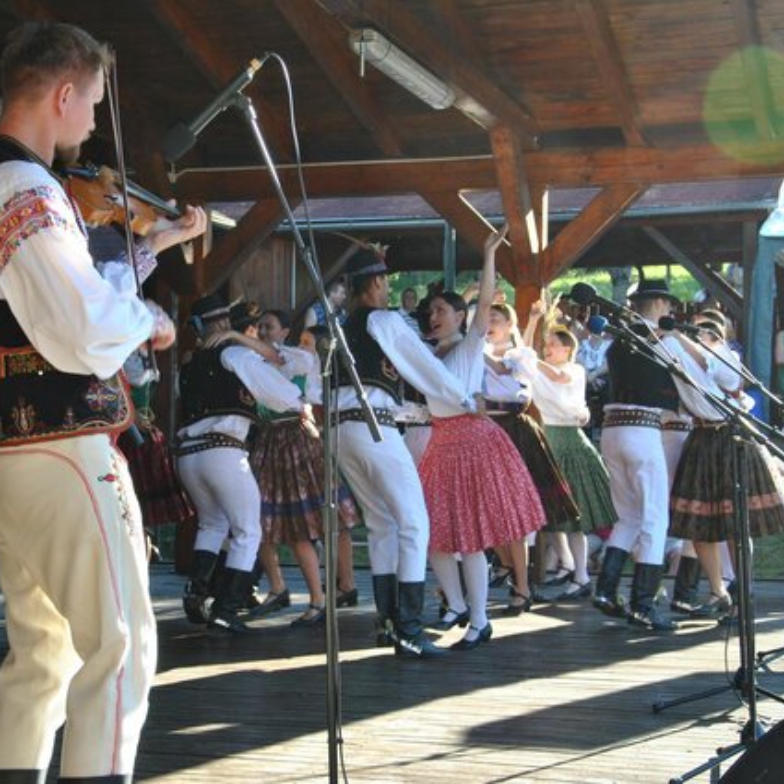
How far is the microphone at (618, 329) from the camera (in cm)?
462.9
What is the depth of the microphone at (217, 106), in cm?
372.3
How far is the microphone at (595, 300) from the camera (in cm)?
469.5
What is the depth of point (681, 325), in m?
5.039
